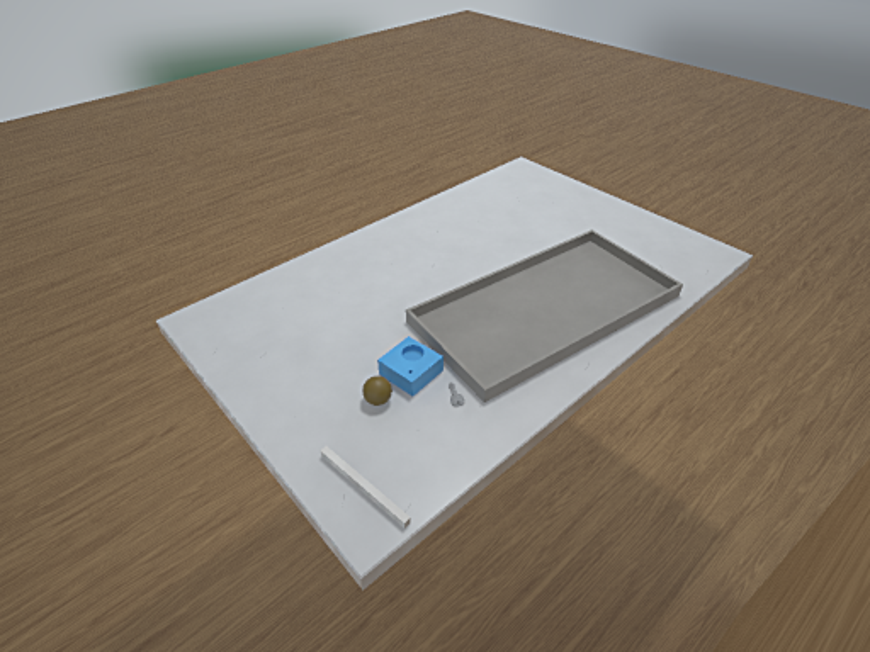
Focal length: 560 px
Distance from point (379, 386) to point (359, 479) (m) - 0.128 m
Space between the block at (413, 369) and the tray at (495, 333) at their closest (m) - 0.012 m
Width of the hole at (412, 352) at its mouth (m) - 0.032 m
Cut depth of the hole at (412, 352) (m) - 0.011 m
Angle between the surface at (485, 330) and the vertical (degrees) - 90°
